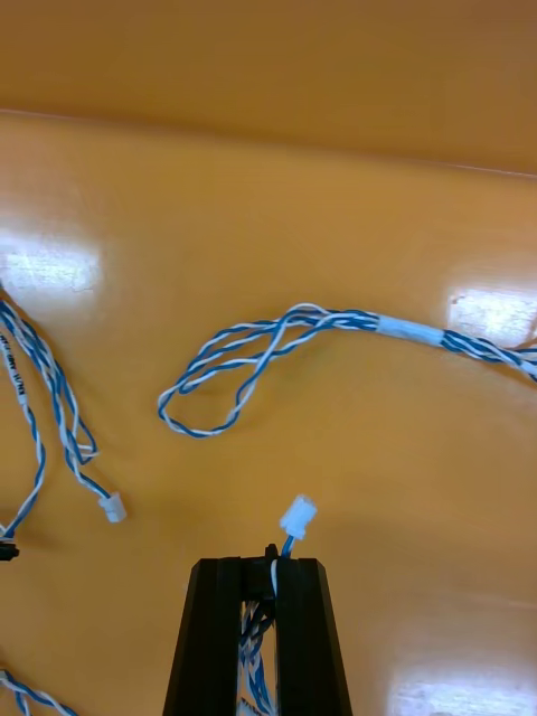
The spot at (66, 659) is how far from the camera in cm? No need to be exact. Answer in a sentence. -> From the lens, the spot at (66, 659) is about 15 cm away.
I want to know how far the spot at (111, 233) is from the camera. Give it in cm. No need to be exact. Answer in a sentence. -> In this image, the depth of the spot at (111, 233) is roughly 13 cm.
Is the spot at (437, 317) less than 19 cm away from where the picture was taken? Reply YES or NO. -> YES
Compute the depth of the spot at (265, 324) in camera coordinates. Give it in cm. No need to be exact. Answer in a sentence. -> The spot at (265, 324) is at a depth of 13 cm.
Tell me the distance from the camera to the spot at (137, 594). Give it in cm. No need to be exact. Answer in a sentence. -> The range from the camera to the spot at (137, 594) is 14 cm.
